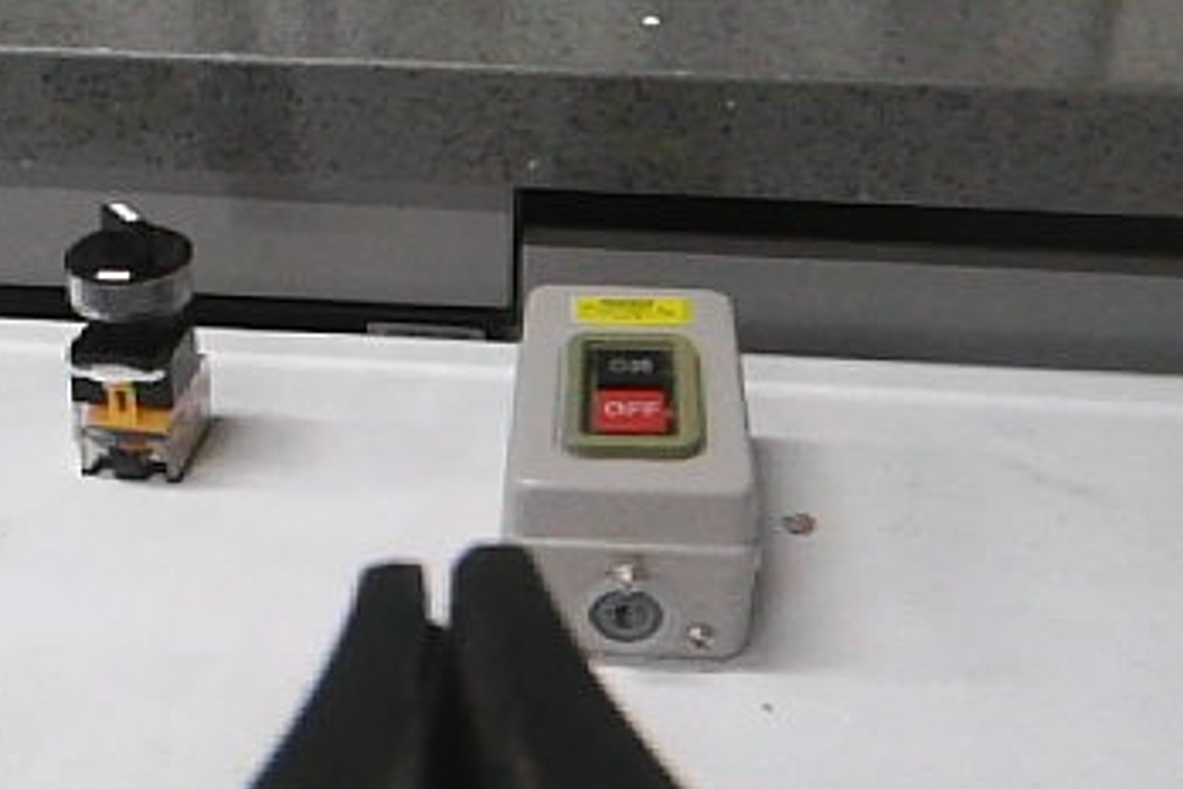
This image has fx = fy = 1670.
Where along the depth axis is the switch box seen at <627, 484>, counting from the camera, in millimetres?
379 mm
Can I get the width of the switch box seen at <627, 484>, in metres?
0.056 m
